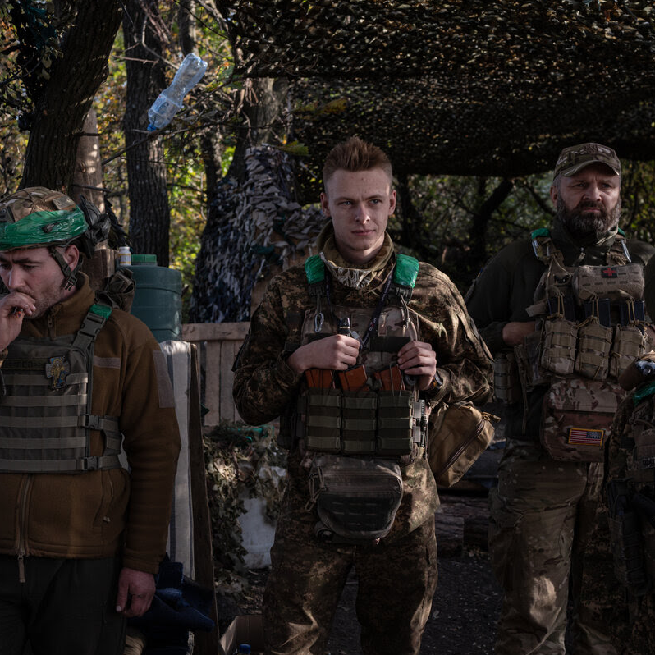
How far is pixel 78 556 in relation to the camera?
3.05 meters

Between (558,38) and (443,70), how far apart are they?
5.04ft

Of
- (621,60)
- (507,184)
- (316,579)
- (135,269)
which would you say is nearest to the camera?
(316,579)

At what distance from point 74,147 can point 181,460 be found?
186cm

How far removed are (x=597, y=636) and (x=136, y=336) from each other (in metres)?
2.42

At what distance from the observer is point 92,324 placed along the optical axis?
3.21 m

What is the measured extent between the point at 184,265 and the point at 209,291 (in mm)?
14836

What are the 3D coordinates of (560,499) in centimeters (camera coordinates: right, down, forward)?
(104, 77, 401)

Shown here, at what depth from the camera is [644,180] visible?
13.1 meters

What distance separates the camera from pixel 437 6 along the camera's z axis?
19.1 feet

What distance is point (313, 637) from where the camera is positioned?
3248mm

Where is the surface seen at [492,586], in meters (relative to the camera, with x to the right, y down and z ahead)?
(1.25, 1.96, 6.77)

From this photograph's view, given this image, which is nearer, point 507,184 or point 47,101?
point 47,101

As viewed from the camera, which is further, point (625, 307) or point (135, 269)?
point (135, 269)

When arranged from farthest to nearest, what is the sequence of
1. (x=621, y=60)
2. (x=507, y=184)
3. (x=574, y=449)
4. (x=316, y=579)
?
(x=507, y=184) → (x=621, y=60) → (x=574, y=449) → (x=316, y=579)

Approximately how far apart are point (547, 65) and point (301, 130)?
3.84 metres

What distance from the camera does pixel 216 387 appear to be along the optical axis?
27.9 feet

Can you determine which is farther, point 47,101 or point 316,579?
point 47,101

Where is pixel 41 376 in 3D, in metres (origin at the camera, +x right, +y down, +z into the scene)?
(-0.97, 0.17, 3.11)

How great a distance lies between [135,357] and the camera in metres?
3.27

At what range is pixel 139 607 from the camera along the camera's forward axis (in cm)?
316

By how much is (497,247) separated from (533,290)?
11.2m

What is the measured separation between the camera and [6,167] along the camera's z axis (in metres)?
7.34
